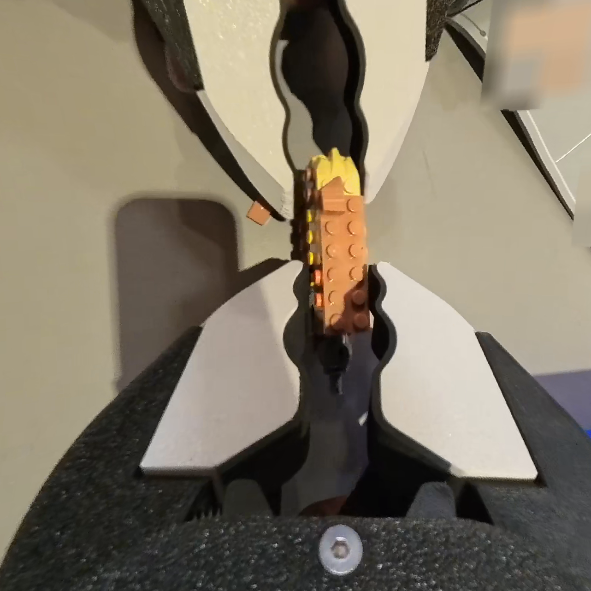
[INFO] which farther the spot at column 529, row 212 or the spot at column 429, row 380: The spot at column 529, row 212.
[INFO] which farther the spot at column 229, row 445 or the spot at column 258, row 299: The spot at column 258, row 299.
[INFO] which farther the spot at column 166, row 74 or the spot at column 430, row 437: The spot at column 166, row 74.
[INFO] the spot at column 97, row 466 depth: 7 cm.
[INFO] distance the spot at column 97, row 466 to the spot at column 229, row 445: 2 cm.
